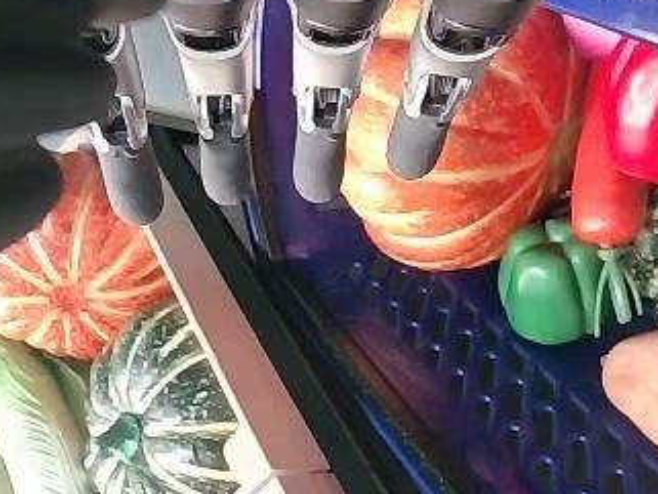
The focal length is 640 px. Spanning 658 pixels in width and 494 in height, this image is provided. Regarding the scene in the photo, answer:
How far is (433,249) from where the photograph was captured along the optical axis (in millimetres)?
468

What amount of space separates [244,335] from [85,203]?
20.9cm

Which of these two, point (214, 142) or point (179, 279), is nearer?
point (214, 142)

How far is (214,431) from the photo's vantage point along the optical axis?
1.528ft

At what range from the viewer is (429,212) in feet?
1.443

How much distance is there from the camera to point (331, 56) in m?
0.148

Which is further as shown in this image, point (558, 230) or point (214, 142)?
point (558, 230)

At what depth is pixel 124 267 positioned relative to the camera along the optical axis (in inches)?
23.32

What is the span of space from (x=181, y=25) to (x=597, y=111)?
354 mm

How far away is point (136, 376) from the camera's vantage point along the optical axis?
0.515 m

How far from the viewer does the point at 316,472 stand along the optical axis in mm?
409

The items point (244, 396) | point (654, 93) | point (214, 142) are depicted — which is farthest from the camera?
point (244, 396)

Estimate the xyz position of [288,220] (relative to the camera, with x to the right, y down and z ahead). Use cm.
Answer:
(-3.7, -2.2, 57.5)

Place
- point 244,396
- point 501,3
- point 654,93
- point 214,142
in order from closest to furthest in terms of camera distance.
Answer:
point 501,3 → point 214,142 → point 654,93 → point 244,396

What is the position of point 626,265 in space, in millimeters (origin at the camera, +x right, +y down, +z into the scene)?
(192, 14, 447)

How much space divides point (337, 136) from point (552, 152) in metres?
0.312

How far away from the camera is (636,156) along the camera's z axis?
37.0 cm

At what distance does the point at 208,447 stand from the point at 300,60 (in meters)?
0.373

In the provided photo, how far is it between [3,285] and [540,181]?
0.471 meters

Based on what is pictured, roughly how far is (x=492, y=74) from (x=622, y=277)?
156mm

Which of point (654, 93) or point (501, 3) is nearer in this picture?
point (501, 3)

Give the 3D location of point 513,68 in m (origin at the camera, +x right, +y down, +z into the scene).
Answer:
(0.107, -0.102, 0.416)

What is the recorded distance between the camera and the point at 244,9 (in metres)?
0.136
